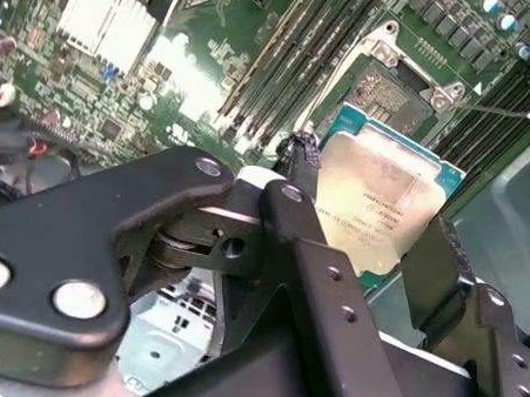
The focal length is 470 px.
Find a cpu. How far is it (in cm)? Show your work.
Pixel: (388, 194)
Edges: (320, 166), (419, 233)
Size in the image = √((419 - 320)² + (233 - 166)²) = 120 px
True size ≈ 4.1 cm
Depth = focal length · true size / size in the image = 470 · 4.1 / 120 = 16.1 cm
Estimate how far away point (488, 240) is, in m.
0.29
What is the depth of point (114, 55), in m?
0.28
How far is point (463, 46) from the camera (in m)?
0.28
